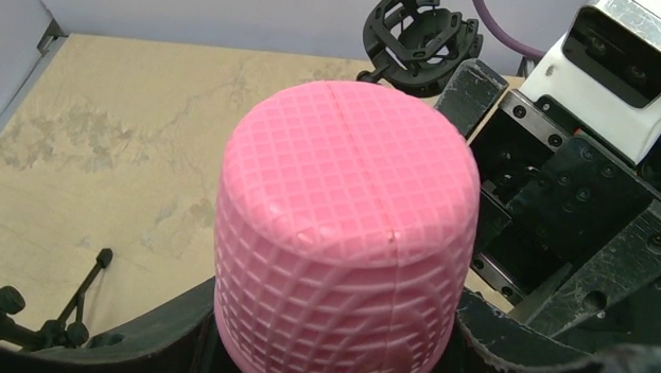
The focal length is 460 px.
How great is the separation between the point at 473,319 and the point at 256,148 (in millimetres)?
52

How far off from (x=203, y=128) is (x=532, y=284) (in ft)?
1.644

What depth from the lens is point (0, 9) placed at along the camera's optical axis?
65.7 cm

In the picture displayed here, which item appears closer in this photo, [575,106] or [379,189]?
[379,189]

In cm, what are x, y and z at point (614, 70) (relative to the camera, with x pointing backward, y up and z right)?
(-15.8, 4.3, 10.5)

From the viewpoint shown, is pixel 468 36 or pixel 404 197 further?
pixel 468 36

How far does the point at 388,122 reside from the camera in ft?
0.226

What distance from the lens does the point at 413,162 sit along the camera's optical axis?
2.50 inches

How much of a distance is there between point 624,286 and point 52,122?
690 millimetres

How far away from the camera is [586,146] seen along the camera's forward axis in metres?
0.174

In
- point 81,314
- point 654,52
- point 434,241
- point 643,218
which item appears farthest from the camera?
point 81,314

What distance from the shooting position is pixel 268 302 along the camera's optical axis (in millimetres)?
63

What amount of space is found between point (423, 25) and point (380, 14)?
4.8 cm

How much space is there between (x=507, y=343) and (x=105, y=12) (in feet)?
2.658

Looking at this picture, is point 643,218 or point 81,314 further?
point 81,314

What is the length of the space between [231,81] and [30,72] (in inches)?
12.24

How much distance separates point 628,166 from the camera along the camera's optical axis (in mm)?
177

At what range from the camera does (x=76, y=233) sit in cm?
54.8

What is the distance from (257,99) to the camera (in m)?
0.649

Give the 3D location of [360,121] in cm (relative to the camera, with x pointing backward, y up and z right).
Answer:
(-6.9, 1.0, 0.5)

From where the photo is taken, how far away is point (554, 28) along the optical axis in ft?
2.002

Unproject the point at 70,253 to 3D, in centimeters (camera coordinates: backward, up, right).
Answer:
(-53.5, -7.6, -29.1)

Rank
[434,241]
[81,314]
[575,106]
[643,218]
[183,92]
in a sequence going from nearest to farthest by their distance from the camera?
1. [434,241]
2. [643,218]
3. [575,106]
4. [81,314]
5. [183,92]
